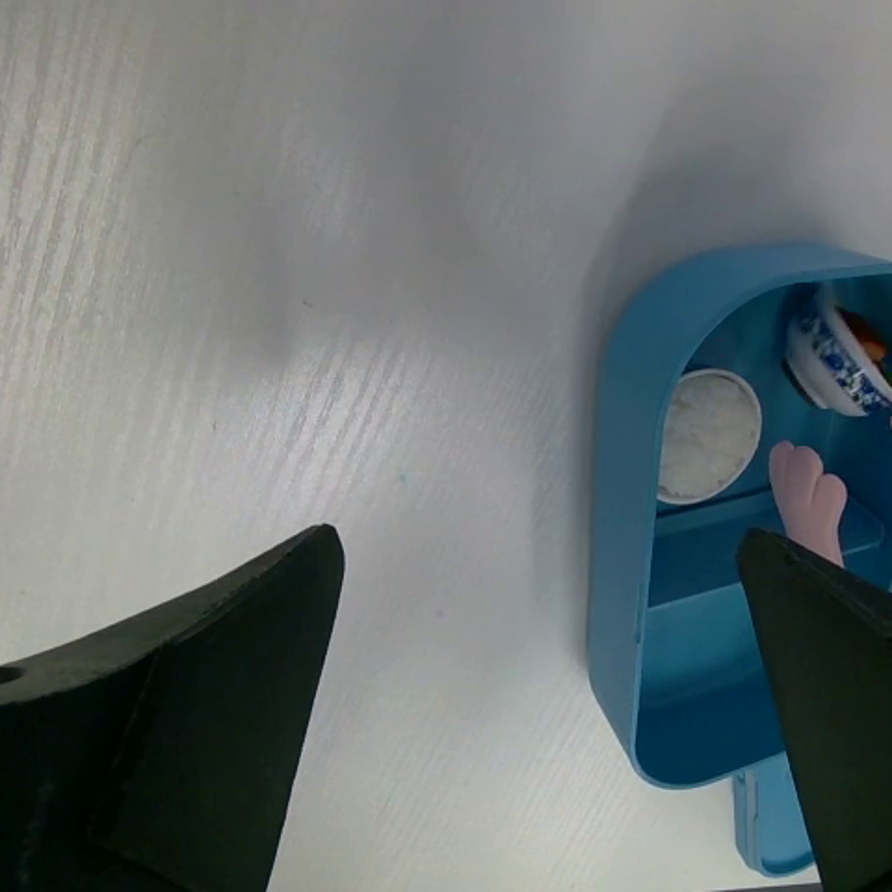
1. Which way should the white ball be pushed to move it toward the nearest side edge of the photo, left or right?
right
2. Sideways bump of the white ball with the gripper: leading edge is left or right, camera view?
right
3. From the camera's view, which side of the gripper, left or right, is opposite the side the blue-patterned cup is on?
left
